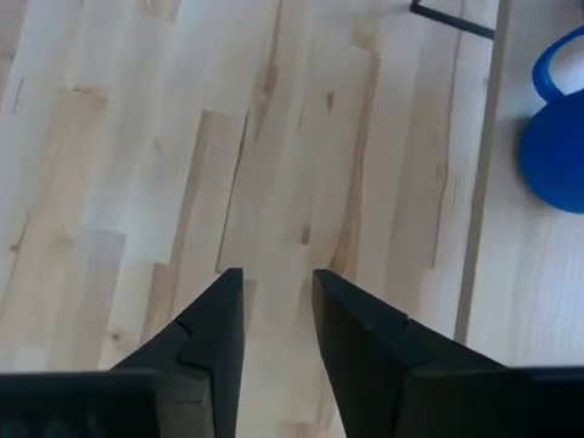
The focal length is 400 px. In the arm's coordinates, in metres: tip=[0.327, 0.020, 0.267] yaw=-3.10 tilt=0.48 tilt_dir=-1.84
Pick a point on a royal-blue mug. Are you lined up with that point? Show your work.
Royal-blue mug: at (580, 147)
Going straight down, the gripper lands at: (214, 263)
Error right in the image ≈ 0.208 m
Error up in the image ≈ 0.074 m
Image right, in the arm's axes = (cos(yaw), sin(yaw)) = (cos(-3.10), sin(-3.10)) = (-0.999, -0.042)
Image up, in the arm's axes = (-sin(yaw), cos(yaw)) = (0.042, -0.999)
Move = error right · image right + error up · image up = 0.208 · (-0.999, -0.042) + 0.074 · (0.042, -0.999) = (-0.205, -0.083) m
Goal = tip + move = (0.327, 0.020) + (-0.205, -0.083) = (0.122, -0.063) m
Distance to move = √((-0.205)² + (-0.083)²) = 0.221 m
Lined up (within 0.02 m)? 0.221 ≥ 0.02, so no
